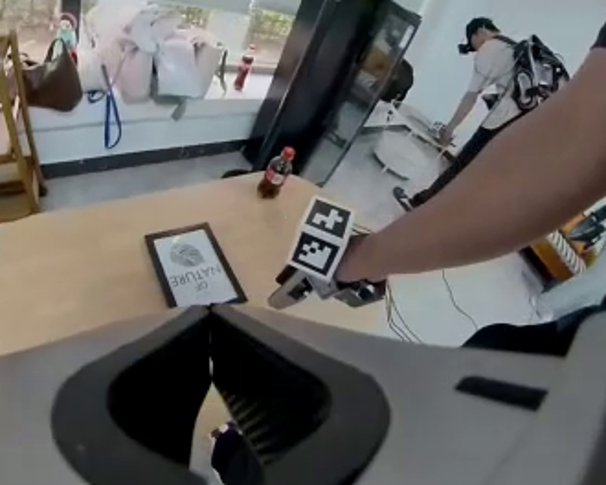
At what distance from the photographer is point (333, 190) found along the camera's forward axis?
5.840ft

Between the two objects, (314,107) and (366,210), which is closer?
(314,107)

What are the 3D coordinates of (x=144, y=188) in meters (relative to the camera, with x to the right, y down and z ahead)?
(-0.709, -0.223, 1.101)

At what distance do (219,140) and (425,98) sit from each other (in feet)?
7.28

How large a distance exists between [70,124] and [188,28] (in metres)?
0.67

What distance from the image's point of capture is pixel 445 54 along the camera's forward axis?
2.21 meters

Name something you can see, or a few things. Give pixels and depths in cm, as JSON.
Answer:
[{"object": "bottle", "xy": [274, 173], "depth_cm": 70.3}]

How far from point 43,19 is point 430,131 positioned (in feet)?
8.44

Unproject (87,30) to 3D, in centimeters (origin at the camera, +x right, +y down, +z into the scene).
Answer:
(-78.5, -79.8, 62.6)

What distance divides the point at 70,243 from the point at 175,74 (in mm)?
771

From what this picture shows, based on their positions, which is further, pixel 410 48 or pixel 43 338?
pixel 410 48

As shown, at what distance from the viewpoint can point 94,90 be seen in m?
0.72

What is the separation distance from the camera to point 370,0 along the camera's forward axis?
809mm

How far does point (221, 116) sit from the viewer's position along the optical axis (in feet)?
4.01

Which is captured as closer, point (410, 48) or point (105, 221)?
point (105, 221)

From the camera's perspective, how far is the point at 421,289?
65.01 inches

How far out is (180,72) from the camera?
843mm

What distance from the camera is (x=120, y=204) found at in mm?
526
